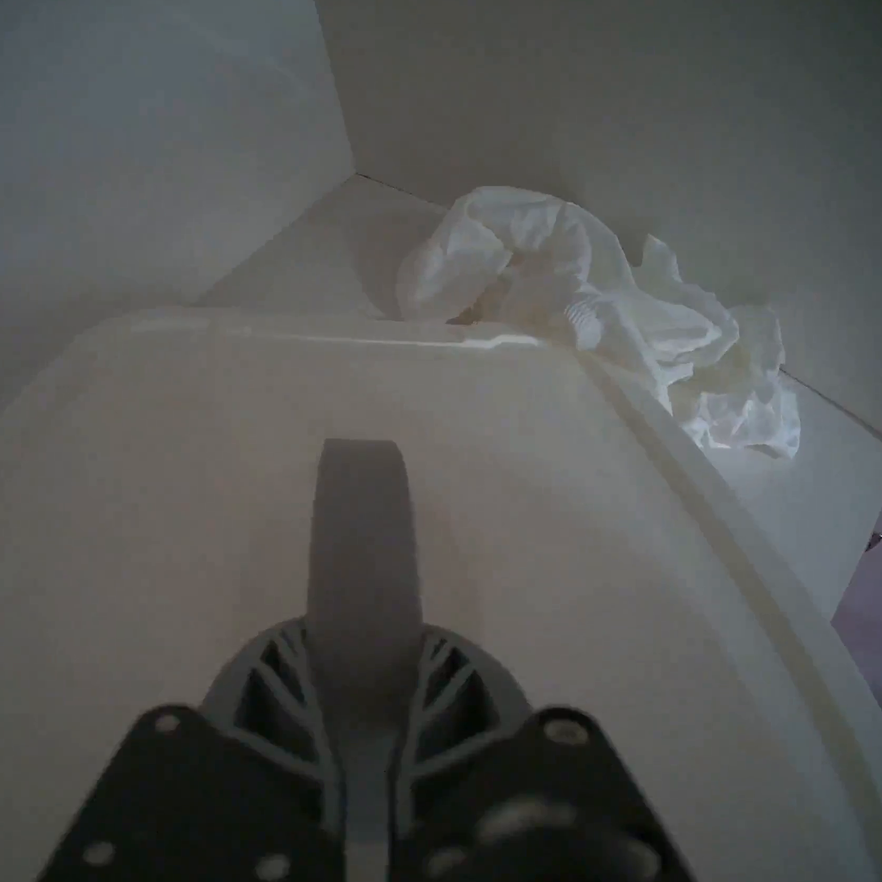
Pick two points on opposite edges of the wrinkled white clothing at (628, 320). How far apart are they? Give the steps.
Real size ≈ 26.1 cm
Edge pixels: (431, 235), (783, 387)
Apparent size = sqrt((783 - 431)^2 + (387 - 235)^2) = 383 px
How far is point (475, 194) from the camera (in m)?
0.338
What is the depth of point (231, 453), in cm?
20.9
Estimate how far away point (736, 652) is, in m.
0.143
